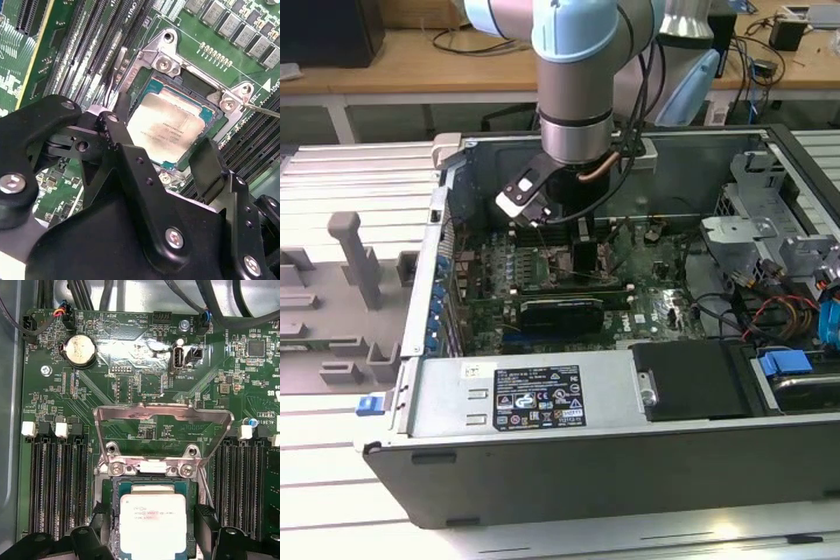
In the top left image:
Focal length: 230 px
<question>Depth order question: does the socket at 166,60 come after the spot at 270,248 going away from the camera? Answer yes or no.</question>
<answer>yes</answer>
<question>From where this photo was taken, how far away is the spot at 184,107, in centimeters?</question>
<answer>Around 14.0 cm.</answer>
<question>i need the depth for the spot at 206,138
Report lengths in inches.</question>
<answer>Its depth is about 5.9 in.</answer>
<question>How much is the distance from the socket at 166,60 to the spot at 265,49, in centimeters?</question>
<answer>5.3 cm or so.</answer>
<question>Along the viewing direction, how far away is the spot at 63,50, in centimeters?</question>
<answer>It's about 13.2 cm away.</answer>
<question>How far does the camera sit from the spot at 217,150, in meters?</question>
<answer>The camera is 0.140 m from the spot at 217,150.</answer>
